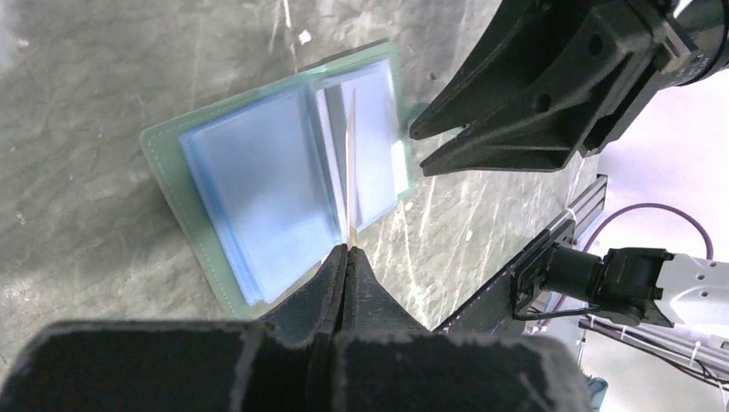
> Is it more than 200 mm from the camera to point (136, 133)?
no
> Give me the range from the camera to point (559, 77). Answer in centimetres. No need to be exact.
16 cm
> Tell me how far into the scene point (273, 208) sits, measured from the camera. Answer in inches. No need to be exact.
8 in
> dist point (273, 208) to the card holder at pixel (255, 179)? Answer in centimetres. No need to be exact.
2 cm
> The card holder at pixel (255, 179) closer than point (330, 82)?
yes
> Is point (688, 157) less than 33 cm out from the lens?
no
